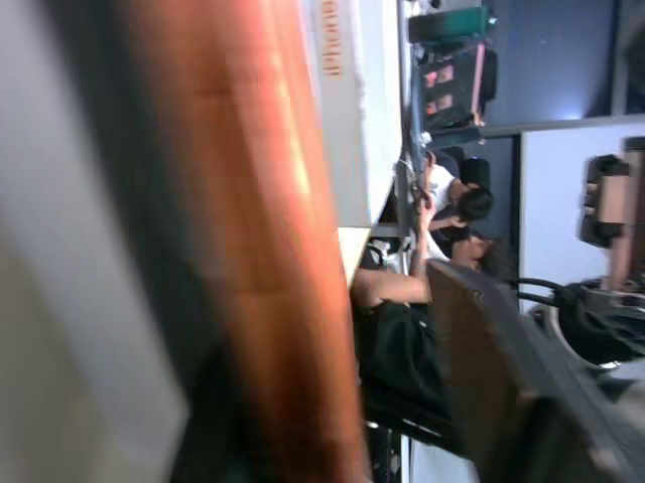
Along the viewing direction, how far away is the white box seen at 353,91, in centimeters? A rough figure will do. 20 centimeters
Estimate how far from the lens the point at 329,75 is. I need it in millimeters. 196 millimeters
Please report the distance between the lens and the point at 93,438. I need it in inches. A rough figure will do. 4 inches
